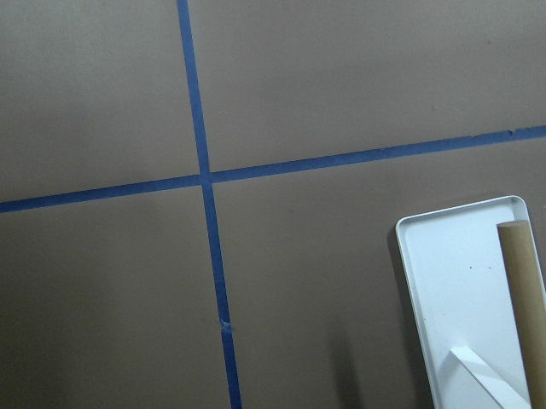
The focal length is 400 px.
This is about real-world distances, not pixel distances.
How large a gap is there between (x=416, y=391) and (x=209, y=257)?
214mm

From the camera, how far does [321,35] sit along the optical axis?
1.147ft

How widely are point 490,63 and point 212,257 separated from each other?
0.293m

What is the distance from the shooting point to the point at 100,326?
36.6cm

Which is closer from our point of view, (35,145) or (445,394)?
(445,394)

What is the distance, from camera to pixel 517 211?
1.090ft

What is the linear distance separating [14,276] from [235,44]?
0.983 ft

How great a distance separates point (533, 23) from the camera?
0.333m

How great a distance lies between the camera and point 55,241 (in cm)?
37.1

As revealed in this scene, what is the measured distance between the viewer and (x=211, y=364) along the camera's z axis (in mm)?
357

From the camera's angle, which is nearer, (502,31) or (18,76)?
(502,31)

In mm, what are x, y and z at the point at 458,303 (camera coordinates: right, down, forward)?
(157, 83, 337)

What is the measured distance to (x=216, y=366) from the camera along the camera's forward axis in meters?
0.356

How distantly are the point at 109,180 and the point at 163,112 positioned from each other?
0.080 meters

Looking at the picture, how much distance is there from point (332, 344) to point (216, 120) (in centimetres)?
22.4

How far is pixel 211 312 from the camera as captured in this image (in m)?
0.357

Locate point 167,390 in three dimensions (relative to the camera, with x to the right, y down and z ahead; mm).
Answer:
(-96, 167, 360)

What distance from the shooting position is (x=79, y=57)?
1.215ft

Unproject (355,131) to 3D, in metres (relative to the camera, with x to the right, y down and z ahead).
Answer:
(0.071, -0.066, 0.347)

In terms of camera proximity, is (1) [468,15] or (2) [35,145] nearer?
(1) [468,15]

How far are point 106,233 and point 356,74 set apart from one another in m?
0.267
